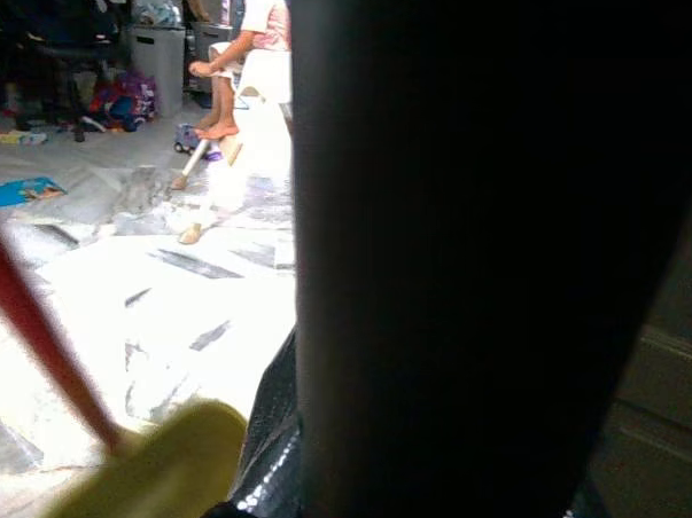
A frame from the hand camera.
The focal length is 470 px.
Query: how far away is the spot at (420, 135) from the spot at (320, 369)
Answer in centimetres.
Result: 3.6
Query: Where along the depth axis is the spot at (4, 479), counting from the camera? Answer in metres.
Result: 0.864
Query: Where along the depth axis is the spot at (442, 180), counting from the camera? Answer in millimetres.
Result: 53
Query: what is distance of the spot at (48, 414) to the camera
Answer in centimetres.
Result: 98.5
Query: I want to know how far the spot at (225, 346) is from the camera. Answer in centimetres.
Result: 122.1
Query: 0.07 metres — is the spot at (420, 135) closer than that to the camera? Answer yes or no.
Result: yes
